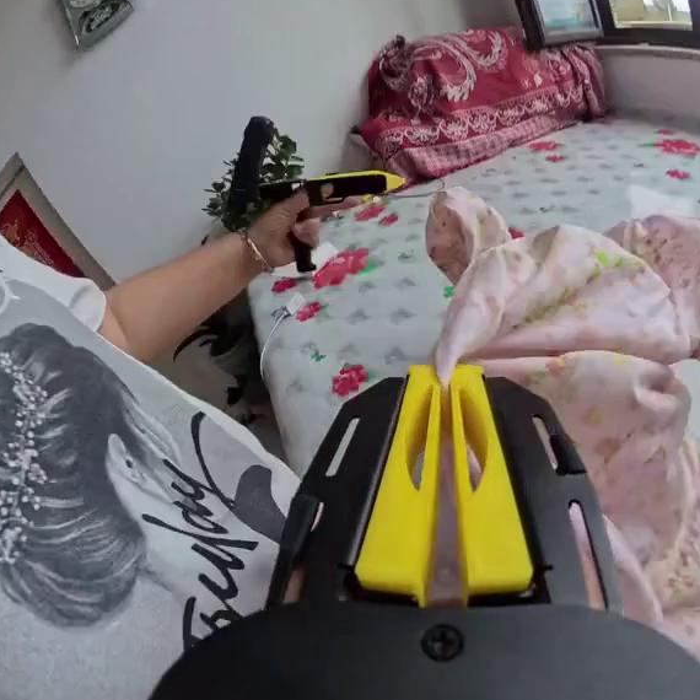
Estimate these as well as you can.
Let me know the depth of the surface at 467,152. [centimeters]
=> 124.4 cm, roughly.
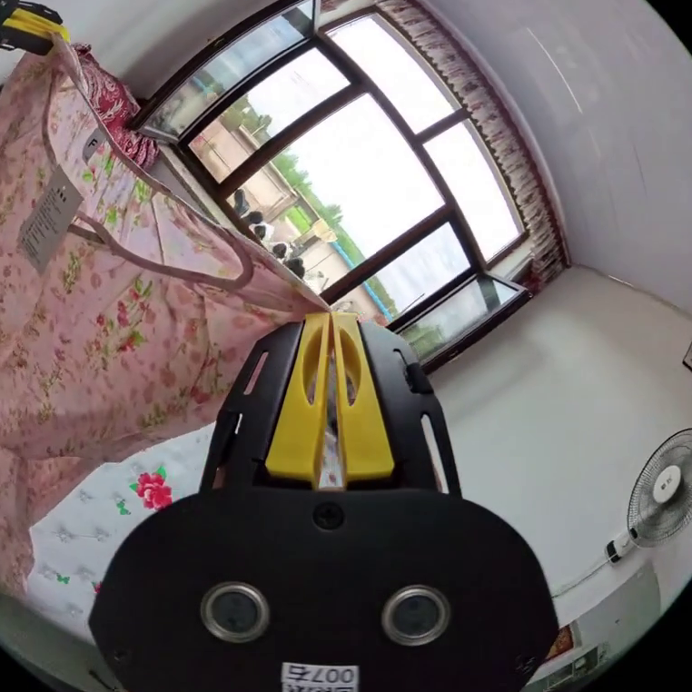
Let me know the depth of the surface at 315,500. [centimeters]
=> 5.1 cm, roughly.
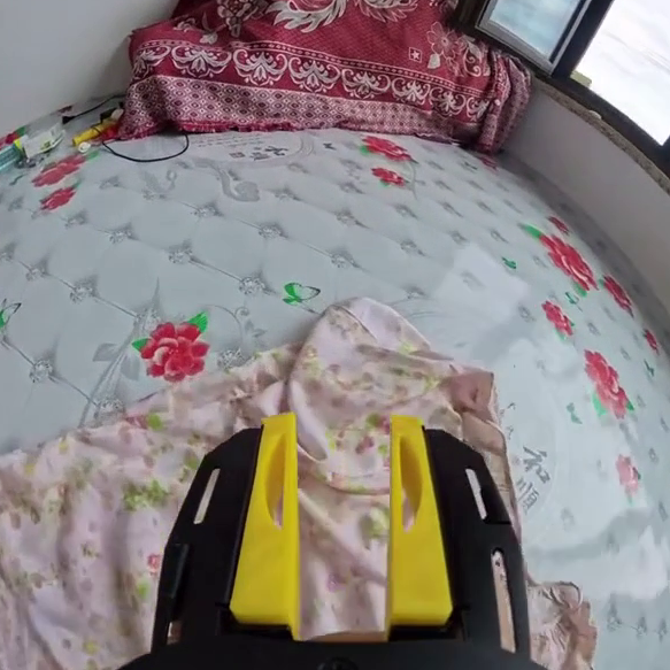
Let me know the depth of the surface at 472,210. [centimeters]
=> 72.0 cm, roughly.
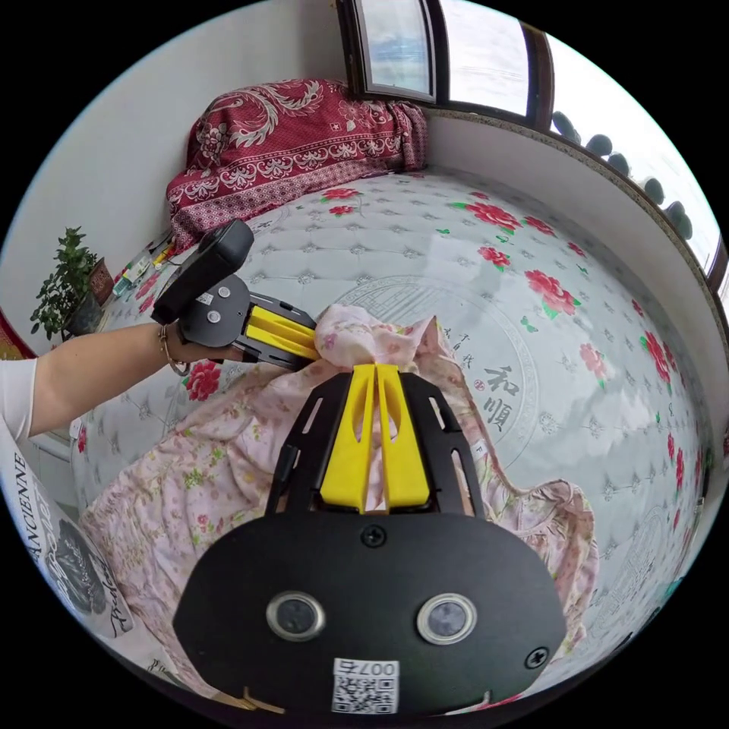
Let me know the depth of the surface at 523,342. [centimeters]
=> 30.0 cm, roughly.
